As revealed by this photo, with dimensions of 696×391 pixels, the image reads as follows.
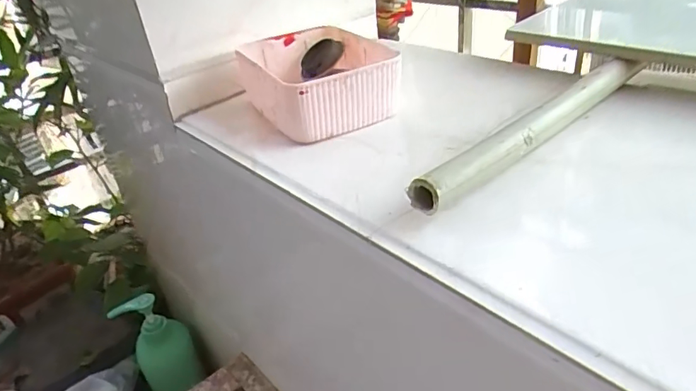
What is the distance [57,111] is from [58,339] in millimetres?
362

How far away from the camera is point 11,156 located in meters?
0.81

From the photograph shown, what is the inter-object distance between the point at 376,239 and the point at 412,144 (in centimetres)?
10.2

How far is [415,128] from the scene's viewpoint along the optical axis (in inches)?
13.73

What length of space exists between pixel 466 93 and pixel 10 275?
84.0 centimetres

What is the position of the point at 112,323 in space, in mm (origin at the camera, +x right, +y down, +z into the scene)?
(-360, 195, 752)

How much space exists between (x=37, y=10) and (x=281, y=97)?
0.68 meters

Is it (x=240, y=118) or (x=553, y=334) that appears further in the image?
(x=240, y=118)

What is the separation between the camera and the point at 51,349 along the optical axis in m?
0.73

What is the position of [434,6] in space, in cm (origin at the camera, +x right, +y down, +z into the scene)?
(16.9, -37.2, 96.9)

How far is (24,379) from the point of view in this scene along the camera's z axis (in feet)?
2.17

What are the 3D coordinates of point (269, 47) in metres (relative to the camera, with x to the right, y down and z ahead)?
(-0.068, -0.128, 0.426)

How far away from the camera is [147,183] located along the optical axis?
1004 mm

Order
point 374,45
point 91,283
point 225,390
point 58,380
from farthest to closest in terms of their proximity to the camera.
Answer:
point 91,283
point 58,380
point 225,390
point 374,45

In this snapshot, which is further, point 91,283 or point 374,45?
point 91,283

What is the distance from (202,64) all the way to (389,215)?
23.5cm

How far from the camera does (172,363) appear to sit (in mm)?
678

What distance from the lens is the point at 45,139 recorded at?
2.700ft

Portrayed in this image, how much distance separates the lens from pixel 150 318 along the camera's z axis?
0.65 m

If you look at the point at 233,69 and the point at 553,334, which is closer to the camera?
the point at 553,334

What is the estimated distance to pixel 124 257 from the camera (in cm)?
72.3

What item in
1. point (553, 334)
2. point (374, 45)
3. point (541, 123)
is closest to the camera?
point (553, 334)

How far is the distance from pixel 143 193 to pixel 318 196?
830 mm
